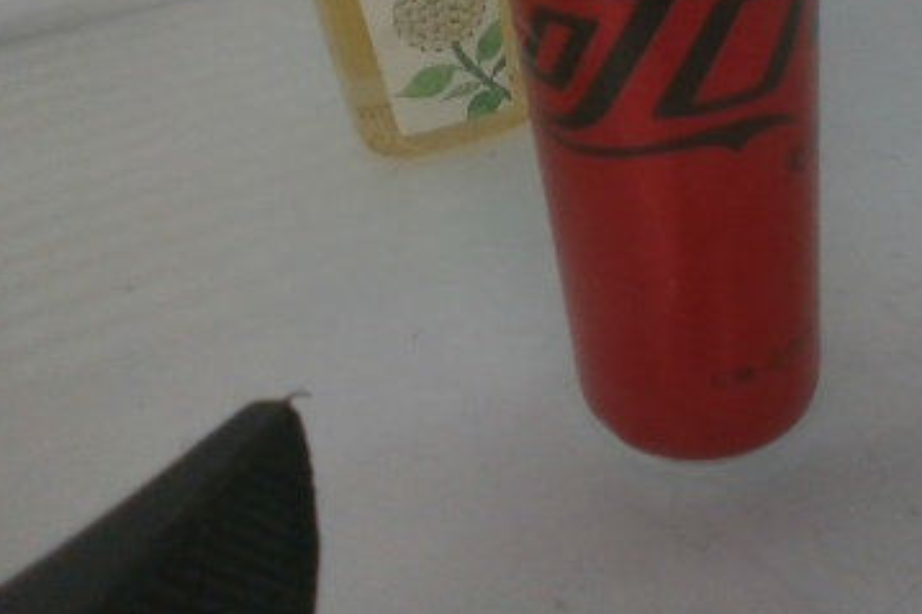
With 40 mm more along my pointing direction, would I still be short of the can near <676, 80>? Return a boolean.
Answer: true
As seen by the hand camera, should the hand move up or down to line up on the can near <676, 80>?
Answer: up
Estimate the left/right move needed to align the gripper with the can near <676, 80>.
Answer: right by 5 mm
